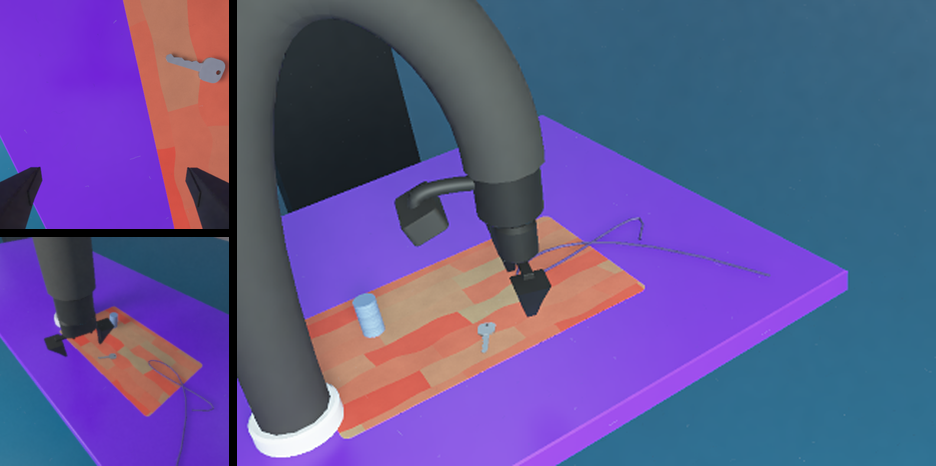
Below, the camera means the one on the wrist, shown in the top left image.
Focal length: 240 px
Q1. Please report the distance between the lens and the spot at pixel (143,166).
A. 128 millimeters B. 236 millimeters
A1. B

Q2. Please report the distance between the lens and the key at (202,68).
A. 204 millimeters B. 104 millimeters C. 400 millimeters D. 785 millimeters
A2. A

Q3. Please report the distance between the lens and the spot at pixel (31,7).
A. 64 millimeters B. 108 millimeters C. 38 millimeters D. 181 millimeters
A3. D

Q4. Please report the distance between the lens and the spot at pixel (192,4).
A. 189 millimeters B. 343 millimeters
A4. A

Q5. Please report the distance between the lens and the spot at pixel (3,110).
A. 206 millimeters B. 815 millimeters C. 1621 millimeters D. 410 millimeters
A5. A

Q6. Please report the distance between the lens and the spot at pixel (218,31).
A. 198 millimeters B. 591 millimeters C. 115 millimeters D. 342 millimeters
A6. A

